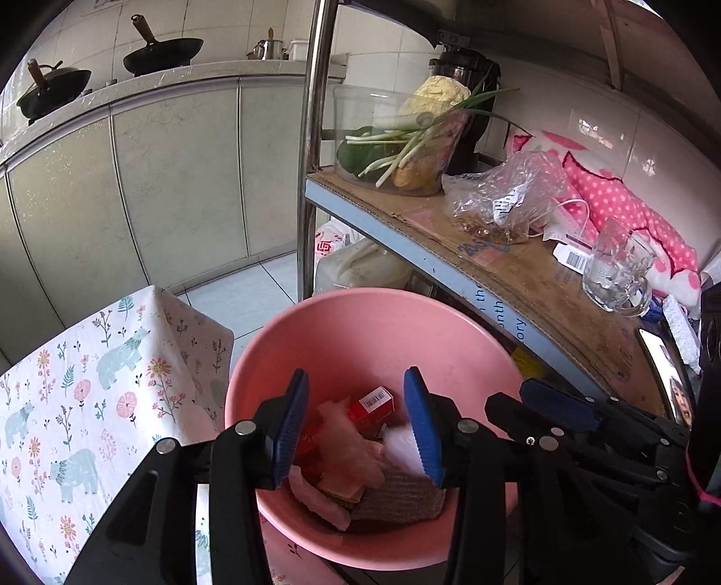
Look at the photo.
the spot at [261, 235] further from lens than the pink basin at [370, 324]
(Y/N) Y
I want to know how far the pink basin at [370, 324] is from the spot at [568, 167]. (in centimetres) Around 45.3 centimetres
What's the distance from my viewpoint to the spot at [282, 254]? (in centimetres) Around 111.6 centimetres
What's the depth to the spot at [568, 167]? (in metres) Around 0.340 metres
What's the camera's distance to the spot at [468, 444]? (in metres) Around 0.069 metres
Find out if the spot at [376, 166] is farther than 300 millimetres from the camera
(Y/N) Y
